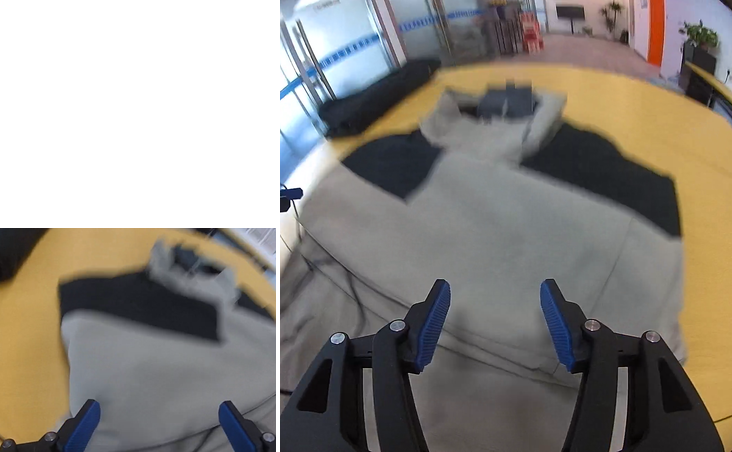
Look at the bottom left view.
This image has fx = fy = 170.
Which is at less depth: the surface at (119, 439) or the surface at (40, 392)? surface at (119, 439)
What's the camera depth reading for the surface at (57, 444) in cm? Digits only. 6.6
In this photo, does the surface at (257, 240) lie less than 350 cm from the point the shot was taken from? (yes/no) yes
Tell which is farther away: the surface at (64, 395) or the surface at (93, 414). surface at (64, 395)
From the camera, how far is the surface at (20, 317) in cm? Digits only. 21.2
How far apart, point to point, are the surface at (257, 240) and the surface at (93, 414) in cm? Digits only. 245.0
